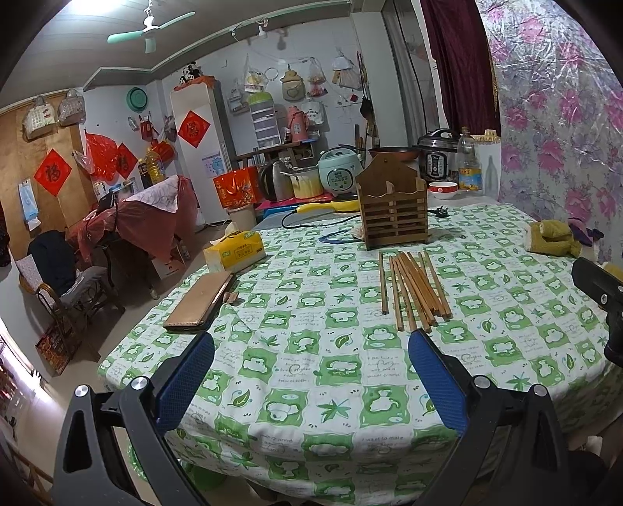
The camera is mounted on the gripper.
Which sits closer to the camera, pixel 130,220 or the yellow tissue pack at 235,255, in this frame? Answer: The yellow tissue pack at 235,255
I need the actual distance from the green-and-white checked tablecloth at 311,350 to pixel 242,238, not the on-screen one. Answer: 33.5 cm
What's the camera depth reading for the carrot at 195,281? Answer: No carrot in this image
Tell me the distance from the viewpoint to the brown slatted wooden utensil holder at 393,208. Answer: 45.9 cm
